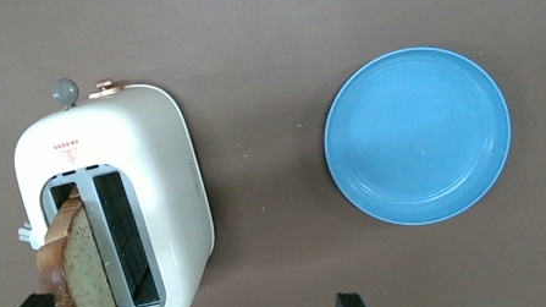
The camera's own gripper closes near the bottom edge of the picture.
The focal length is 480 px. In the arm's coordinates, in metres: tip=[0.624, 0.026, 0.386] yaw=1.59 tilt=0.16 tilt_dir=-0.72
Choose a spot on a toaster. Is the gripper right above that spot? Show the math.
Toaster: at (119, 146)
Spot straight below the gripper: (256, 106)
Error right in the image ≈ -0.109 m
Error up in the image ≈ -0.006 m
Image right, in the arm's axes = (cos(yaw), sin(yaw)) = (cos(1.59), sin(1.59)) = (-0.019, 1.000)
Image up, in the arm's axes = (-sin(yaw), cos(yaw)) = (-1.000, -0.019)
Move = error right × image right + error up × image up = -0.109 × (-0.019, 1.000) + (-0.006) × (-1.000, -0.019) = (0.008, -0.109) m
New position = tip + move = (0.624, 0.026) + (0.008, -0.109) = (0.632, -0.083) m
Length of the move = √(0.008² + (-0.109)²) = 0.109 m
Lined up (within 0.02 m)? 0.109 ≥ 0.02, so no
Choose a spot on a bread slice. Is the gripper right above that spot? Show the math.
Bread slice: at (72, 274)
Spot straight below the gripper: (256, 106)
Error right in the image ≈ -0.132 m
Error up in the image ≈ -0.093 m
Image right, in the arm's axes = (cos(yaw), sin(yaw)) = (cos(1.59), sin(1.59)) = (-0.019, 1.000)
Image up, in the arm's axes = (-sin(yaw), cos(yaw)) = (-1.000, -0.019)
Move = error right × image right + error up × image up = -0.132 × (-0.019, 1.000) + (-0.093) × (-1.000, -0.019) = (0.096, -0.130) m
New position = tip + move = (0.624, 0.026) + (0.096, -0.130) = (0.720, -0.104) m
Length of the move = √(0.096² + (-0.130)²) = 0.162 m
Lined up (within 0.02 m)? 0.162 ≥ 0.02, so no
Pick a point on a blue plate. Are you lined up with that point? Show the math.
Blue plate: at (417, 136)
Spot straight below the gripper: (256, 106)
Error right in the image ≈ 0.181 m
Error up in the image ≈ -0.033 m
Image right, in the arm's axes = (cos(yaw), sin(yaw)) = (cos(1.59), sin(1.59)) = (-0.019, 1.000)
Image up, in the arm's axes = (-sin(yaw), cos(yaw)) = (-1.000, -0.019)
Move = error right × image right + error up × image up = 0.181 × (-0.019, 1.000) + (-0.033) × (-1.000, -0.019) = (0.030, 0.182) m
New position = tip + move = (0.624, 0.026) + (0.030, 0.182) = (0.654, 0.208) m
Length of the move = √(0.030² + 0.182²) = 0.184 m
Lined up (within 0.02 m)? 0.184 ≥ 0.02, so no
